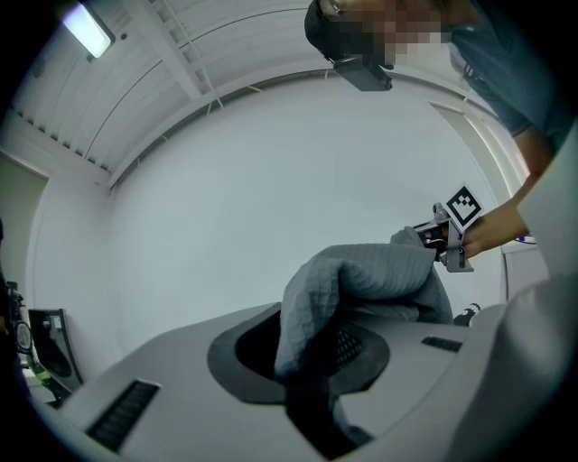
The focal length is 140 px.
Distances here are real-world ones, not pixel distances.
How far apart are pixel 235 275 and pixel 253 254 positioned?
0.139 meters

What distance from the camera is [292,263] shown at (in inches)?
23.39

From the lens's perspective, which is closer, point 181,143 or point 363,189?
point 363,189

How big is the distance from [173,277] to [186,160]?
878 mm

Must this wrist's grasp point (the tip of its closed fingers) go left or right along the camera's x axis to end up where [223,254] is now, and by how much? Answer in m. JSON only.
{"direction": "left", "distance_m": 0.346}

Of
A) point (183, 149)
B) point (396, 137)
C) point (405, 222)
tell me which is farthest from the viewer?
point (183, 149)

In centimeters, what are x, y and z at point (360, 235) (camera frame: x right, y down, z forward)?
(31.6, 1.7, 57.2)

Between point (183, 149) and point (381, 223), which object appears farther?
point (183, 149)

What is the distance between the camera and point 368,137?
651 mm

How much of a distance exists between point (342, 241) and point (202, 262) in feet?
2.350

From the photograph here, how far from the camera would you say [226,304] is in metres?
0.581

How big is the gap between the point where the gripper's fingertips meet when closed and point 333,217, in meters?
0.551

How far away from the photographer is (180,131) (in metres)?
0.988

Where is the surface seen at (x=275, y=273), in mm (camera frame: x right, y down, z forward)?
(-64, 187, 594)

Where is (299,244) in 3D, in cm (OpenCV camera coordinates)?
(4.1, 5.3, 60.8)

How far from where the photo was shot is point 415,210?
53.4cm

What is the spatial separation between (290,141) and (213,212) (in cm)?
61.4

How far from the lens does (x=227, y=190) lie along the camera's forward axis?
0.723 meters

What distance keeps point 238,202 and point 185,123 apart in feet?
4.417

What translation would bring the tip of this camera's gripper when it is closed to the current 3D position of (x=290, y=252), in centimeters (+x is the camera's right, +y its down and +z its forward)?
(-0.7, 3.7, 49.6)

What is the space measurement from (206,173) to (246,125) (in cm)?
45.4

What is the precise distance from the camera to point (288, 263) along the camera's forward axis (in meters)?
0.597

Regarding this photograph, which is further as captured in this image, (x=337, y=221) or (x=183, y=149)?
(x=183, y=149)

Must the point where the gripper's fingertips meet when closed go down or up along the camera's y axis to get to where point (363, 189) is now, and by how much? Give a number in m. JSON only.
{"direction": "up", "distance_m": 0.267}

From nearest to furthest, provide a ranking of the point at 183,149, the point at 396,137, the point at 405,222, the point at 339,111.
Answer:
the point at 405,222 → the point at 396,137 → the point at 339,111 → the point at 183,149

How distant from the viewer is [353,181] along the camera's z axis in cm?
62.3

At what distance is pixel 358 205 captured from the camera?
60.1 centimetres
